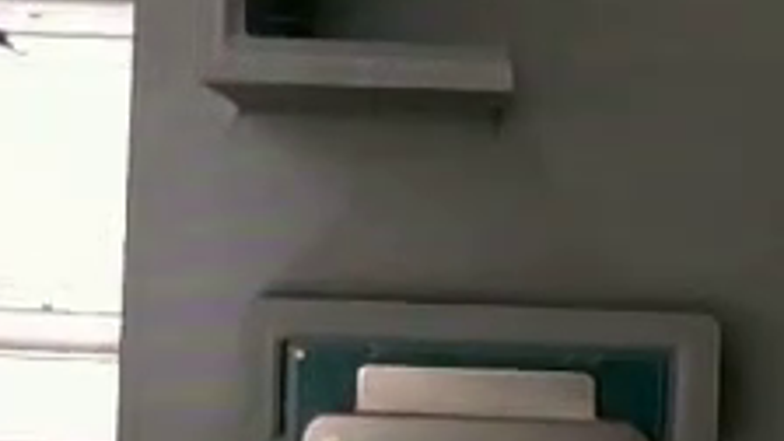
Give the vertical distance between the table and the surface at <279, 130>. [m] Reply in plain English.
Its height is 0.00 meters.

